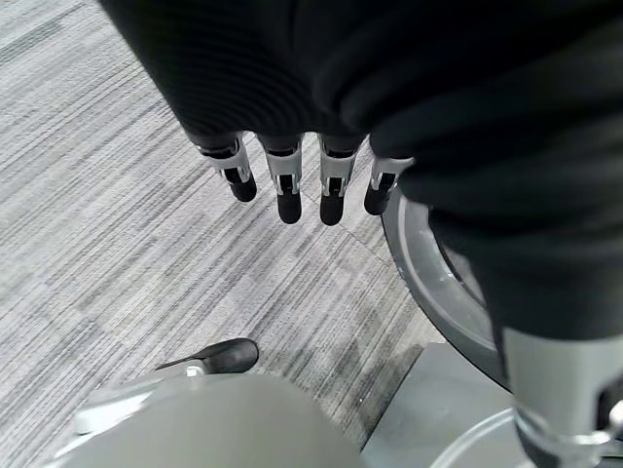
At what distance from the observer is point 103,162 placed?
1.821 ft

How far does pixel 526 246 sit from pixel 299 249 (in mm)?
552

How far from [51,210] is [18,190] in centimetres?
6.3

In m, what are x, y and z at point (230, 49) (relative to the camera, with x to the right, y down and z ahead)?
(-0.019, -0.043, 0.065)

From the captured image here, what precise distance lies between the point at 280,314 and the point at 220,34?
0.543 m

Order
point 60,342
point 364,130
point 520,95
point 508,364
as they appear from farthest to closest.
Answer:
1. point 60,342
2. point 508,364
3. point 364,130
4. point 520,95

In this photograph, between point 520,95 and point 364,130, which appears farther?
point 364,130

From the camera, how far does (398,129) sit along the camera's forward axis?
6.4cm

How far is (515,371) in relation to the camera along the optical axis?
9.7cm

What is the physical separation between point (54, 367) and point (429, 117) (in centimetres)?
64.9

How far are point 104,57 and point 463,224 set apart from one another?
2.602ft

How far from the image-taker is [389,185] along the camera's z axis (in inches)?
5.95

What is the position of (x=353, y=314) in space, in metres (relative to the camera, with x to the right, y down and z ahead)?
(0.072, 0.128, 0.616)

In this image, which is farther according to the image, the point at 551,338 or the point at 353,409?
the point at 353,409

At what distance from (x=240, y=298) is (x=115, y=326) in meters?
0.207

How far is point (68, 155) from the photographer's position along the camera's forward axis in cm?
54.5

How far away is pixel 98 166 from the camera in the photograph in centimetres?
55.2

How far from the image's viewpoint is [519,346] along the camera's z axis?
87 millimetres

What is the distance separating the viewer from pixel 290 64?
0.067 m

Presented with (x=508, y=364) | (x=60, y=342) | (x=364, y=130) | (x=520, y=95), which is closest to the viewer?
(x=520, y=95)

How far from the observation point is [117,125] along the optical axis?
1.884ft

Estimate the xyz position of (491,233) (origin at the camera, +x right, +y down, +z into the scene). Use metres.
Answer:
(0.037, -0.004, 0.065)

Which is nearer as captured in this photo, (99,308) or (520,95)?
(520,95)
